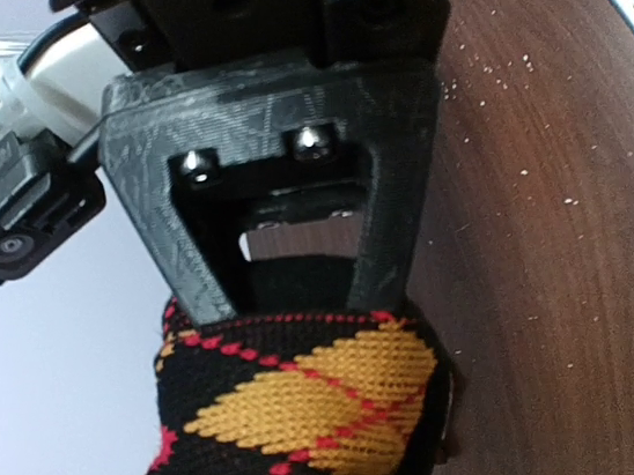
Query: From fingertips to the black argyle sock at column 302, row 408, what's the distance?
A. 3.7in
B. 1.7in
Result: B
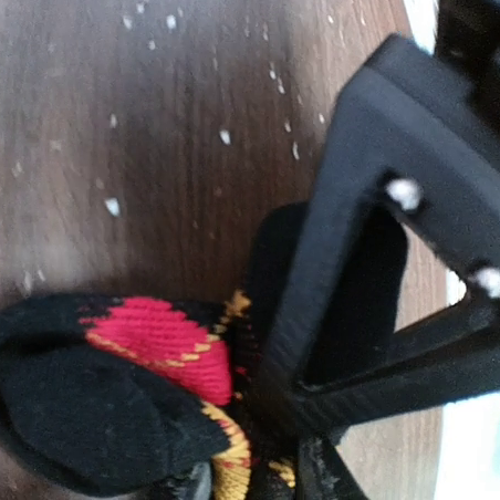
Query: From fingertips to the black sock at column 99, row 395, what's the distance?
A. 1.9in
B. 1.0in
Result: A
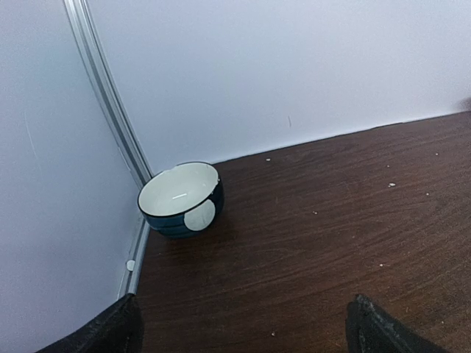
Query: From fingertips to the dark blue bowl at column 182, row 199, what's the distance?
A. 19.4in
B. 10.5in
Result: B
